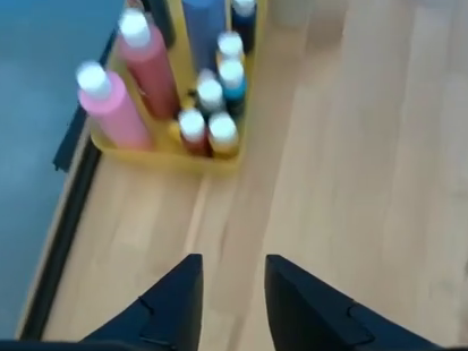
Pick the larger one by real-world size: the small yellow bottle at (221, 125) or the tall pink bottle at (105, 101).
The tall pink bottle.
What horizontal direction, left or right, takes the tall pink bottle at (105, 101) to the small yellow bottle at (221, 125) in this picture?
Right.
